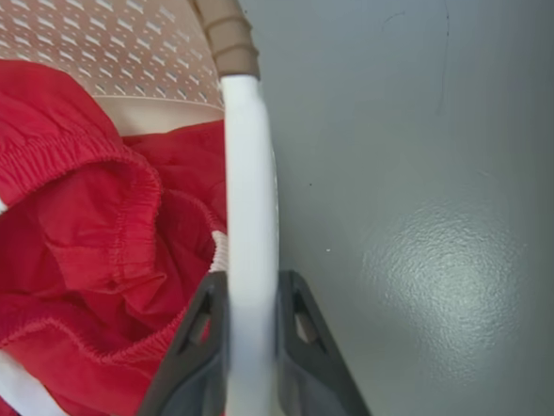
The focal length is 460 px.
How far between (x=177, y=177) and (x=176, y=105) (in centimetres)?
3.8

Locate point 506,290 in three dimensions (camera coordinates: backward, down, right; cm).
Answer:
(-24.6, 4.3, 11.8)

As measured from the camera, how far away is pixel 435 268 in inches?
9.91

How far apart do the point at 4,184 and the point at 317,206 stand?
15.4 cm

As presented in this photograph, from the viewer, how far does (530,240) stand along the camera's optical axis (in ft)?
0.803

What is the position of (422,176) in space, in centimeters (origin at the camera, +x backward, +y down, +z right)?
(-25.3, -1.6, 7.6)

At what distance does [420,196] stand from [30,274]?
19.6cm

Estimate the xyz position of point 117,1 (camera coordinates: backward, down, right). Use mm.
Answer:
(-148, -66, -51)

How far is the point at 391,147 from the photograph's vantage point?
0.837 feet

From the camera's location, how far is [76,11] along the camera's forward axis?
159mm

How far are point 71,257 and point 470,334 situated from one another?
203 mm

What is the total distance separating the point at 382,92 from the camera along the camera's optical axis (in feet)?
0.836

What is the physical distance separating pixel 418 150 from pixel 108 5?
0.168 m

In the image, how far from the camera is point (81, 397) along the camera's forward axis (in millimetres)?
198

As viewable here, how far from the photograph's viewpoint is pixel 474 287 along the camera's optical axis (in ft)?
0.816

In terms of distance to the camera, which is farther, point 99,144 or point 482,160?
point 482,160

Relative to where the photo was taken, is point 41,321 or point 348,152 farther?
point 348,152

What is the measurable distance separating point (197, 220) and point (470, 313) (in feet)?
0.498

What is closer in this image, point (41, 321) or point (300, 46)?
point (41, 321)

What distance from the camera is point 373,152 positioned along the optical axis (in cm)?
25.6

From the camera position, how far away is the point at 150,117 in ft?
0.803
